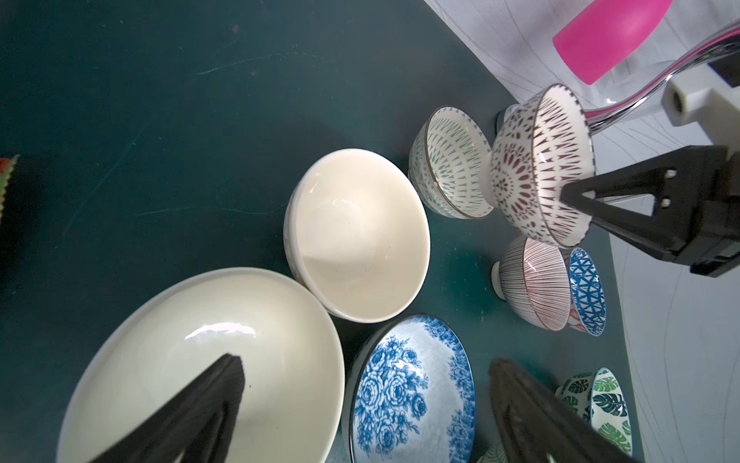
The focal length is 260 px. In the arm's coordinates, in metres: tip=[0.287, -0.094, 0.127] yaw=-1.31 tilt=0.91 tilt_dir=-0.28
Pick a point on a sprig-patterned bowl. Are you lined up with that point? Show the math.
Sprig-patterned bowl: pixel (589, 392)
Spot straight below the gripper: (296, 346)
Offset right in the picture ≈ 0.375 m
Offset up in the picture ≈ -0.078 m
Picture right, in the arm's axes = (cos(yaw), sin(yaw)) = (cos(-1.31), sin(-1.31)) = (0.258, -0.966)
Picture up, in the arm's axes = (-sin(yaw), cos(yaw)) = (0.966, 0.258)
Move = offset right · picture right + offset up · picture up = 0.375 · (0.258, -0.966) + (-0.078) · (0.966, 0.258) = (0.021, -0.382) m
Goal = tip + move = (0.287, -0.094) + (0.021, -0.382) = (0.308, -0.476) m
Length of the move = √(0.021² + (-0.382)²) = 0.383 m
Lined up (within 0.02 m)? 0.383 ≥ 0.02, so no
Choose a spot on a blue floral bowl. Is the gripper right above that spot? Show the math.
Blue floral bowl: pixel (409, 392)
Spot straight below the gripper: (296, 346)
Offset right in the picture ≈ 0.114 m
Offset up in the picture ≈ -0.047 m
Picture right, in the arm's axes = (cos(yaw), sin(yaw)) = (cos(-1.31), sin(-1.31)) = (0.258, -0.966)
Picture up, in the arm's axes = (-sin(yaw), cos(yaw)) = (0.966, 0.258)
Move = offset right · picture right + offset up · picture up = 0.114 · (0.258, -0.966) + (-0.047) · (0.966, 0.258) = (-0.016, -0.122) m
Goal = tip + move = (0.287, -0.094) + (-0.016, -0.122) = (0.271, -0.216) m
Length of the move = √((-0.016)² + (-0.122)²) = 0.123 m
Lined up (within 0.02 m)? 0.123 ≥ 0.02, so no
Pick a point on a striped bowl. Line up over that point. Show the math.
Striped bowl: pixel (538, 288)
Spot straight below the gripper: (296, 346)
Offset right in the picture ≈ 0.324 m
Offset up in the picture ≈ 0.041 m
Picture right, in the arm's axes = (cos(yaw), sin(yaw)) = (cos(-1.31), sin(-1.31)) = (0.258, -0.966)
Picture up, in the arm's axes = (-sin(yaw), cos(yaw)) = (0.966, 0.258)
Move = offset right · picture right + offset up · picture up = 0.324 · (0.258, -0.966) + 0.041 · (0.966, 0.258) = (0.123, -0.302) m
Goal = tip + move = (0.287, -0.094) + (0.123, -0.302) = (0.410, -0.396) m
Length of the move = √(0.123² + (-0.302)²) = 0.326 m
Lined up before the move (within 0.02 m)? 0.326 ≥ 0.02, so no
